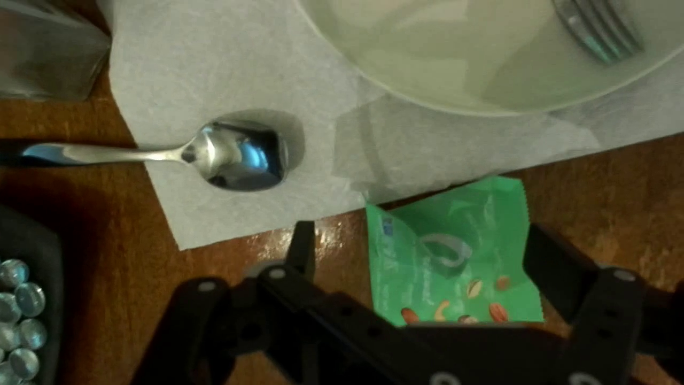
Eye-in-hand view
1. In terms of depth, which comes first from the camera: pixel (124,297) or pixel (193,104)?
Pixel (193,104).
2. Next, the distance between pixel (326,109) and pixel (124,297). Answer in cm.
Approx. 17.6 cm.
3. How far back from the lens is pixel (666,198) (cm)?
Approx. 20.1 cm.
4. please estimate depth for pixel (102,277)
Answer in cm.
Approx. 24.8 cm.
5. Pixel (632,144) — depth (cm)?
Approx. 19.9 cm.
